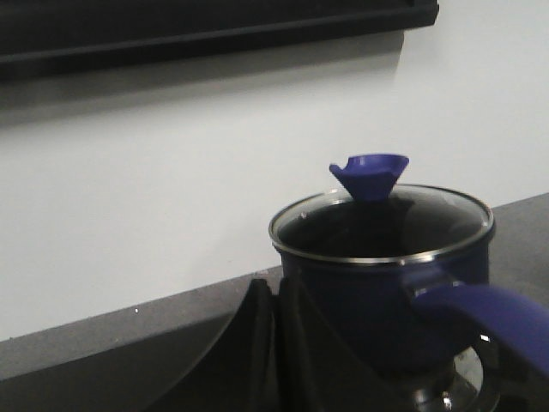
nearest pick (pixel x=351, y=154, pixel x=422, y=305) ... Pixel x=422, y=305
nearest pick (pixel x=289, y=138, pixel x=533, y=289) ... Pixel x=533, y=289
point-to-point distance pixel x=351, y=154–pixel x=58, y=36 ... 0.39 m
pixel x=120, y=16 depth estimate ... 0.44 m
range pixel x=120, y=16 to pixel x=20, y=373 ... 0.40 m
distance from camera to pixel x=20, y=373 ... 0.47 m
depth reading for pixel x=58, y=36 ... 0.42 m
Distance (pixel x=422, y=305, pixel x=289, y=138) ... 0.36 m
